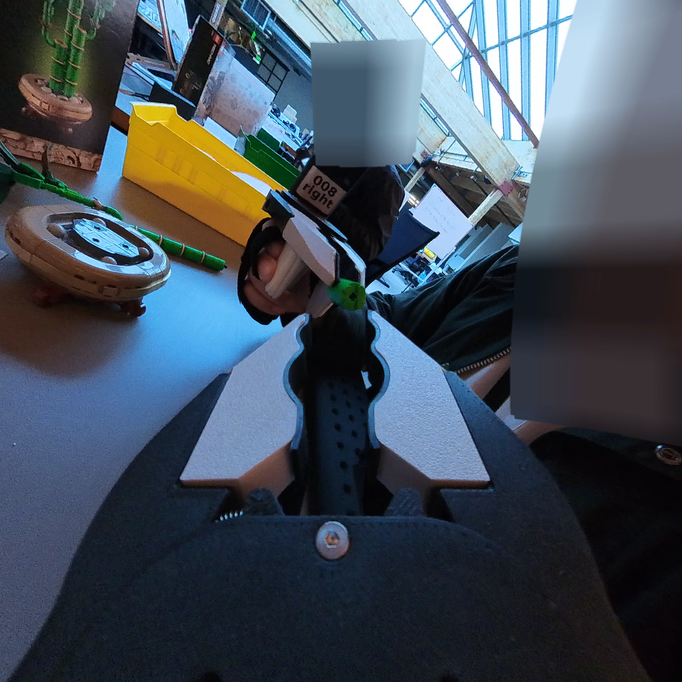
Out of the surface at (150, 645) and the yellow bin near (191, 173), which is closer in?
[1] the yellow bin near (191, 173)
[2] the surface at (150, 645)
2
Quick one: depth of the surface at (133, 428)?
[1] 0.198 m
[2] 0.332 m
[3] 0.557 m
1
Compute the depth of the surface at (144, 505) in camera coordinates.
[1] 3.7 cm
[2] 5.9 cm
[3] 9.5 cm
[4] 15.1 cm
2
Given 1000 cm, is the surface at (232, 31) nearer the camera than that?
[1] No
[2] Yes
2
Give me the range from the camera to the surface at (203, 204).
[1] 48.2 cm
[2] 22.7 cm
1
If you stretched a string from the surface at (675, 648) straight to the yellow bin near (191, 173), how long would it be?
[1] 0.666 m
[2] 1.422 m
1
